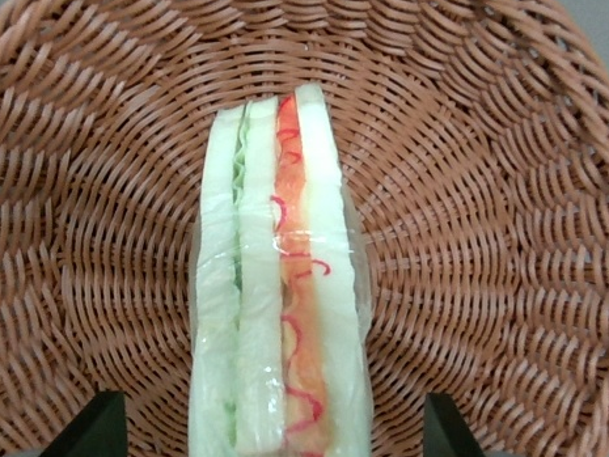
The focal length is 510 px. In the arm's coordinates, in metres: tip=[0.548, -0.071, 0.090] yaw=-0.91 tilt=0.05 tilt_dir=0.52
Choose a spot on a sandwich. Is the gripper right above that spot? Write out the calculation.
Sandwich: pixel (278, 299)
Going straight down, the gripper lands at: (278, 401)
Error right in the picture ≈ 0.001 m
Error up in the picture ≈ 0.037 m
Picture right, in the arm's axes = (cos(yaw), sin(yaw)) = (cos(-0.91), sin(-0.91)) = (0.614, -0.790)
Picture up, in the arm's axes = (-sin(yaw), cos(yaw)) = (0.790, 0.614)
Move = error right * picture right + error up * picture up = 0.001 * (0.614, -0.790) + 0.037 * (0.790, 0.614) = (0.030, 0.022) m
New position = tip + move = (0.548, -0.071) + (0.030, 0.022) = (0.578, -0.049) m
Length of the move = sqrt(0.030^2 + 0.022^2) = 0.037 m
Lined up (within 0.02 m)? 0.037 >= 0.02, so no
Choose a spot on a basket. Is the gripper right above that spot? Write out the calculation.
Basket: pixel (510, 193)
Going straight down, the gripper lands at: (278, 401)
Error right in the picture ≈ 0.102 m
Error up in the picture ≈ 0.064 m
Picture right, in the arm's axes = (cos(yaw), sin(yaw)) = (cos(-0.91), sin(-0.91)) = (0.614, -0.790)
Picture up, in the arm's axes = (-sin(yaw), cos(yaw)) = (0.790, 0.614)
Move = error right * picture right + error up * picture up = 0.102 * (0.614, -0.790) + 0.064 * (0.790, 0.614) = (0.113, -0.041) m
New position = tip + move = (0.548, -0.071) + (0.113, -0.041) = (0.661, -0.112) m
Length of the move = sqrt(0.113^2 + (-0.041)^2) = 0.120 m
Lined up (within 0.02 m)? 0.120 >= 0.02, so no
